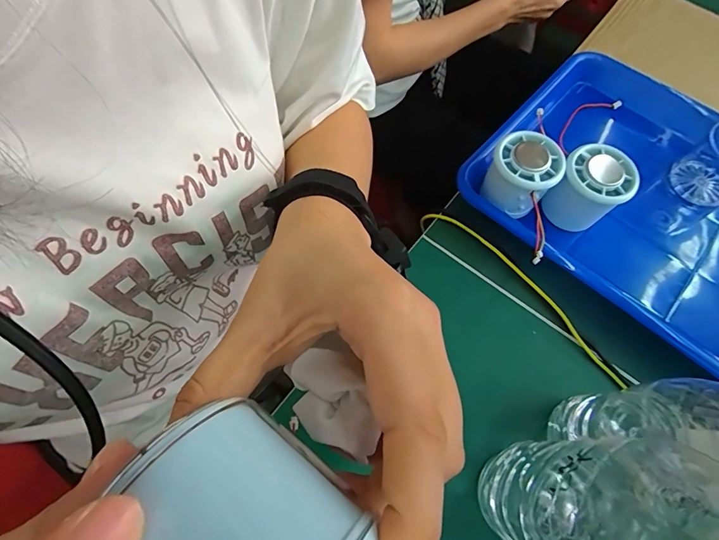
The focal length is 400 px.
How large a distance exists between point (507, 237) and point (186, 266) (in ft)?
0.837

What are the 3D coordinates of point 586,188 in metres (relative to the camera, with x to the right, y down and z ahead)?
(0.178, -0.064, 0.314)

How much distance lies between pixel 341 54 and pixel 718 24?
0.515 m

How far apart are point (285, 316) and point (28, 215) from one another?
115 mm

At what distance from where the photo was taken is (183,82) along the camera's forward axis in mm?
183

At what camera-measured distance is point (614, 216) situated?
365mm

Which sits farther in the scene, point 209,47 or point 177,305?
point 177,305

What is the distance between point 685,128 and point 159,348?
0.506 meters

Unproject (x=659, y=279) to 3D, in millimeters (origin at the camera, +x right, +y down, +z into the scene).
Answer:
(259, 8, 345)

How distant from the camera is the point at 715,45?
49.6 centimetres

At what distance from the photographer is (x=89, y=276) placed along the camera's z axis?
194 mm

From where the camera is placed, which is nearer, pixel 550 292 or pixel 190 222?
pixel 190 222

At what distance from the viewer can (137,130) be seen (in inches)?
6.99

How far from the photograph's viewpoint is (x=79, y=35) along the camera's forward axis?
148 millimetres

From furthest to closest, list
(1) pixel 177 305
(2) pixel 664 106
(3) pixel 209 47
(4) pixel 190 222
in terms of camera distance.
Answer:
(2) pixel 664 106 > (1) pixel 177 305 > (4) pixel 190 222 > (3) pixel 209 47

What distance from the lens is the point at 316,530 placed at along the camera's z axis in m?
0.097

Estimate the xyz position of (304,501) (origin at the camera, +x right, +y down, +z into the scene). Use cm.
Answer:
(-1.4, 5.8, 10.1)

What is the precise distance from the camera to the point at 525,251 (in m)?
0.341

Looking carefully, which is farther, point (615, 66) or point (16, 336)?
point (615, 66)

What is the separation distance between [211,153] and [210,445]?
0.152m

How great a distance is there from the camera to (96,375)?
0.220 m

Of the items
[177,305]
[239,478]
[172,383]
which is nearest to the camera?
[239,478]

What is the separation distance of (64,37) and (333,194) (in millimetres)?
121
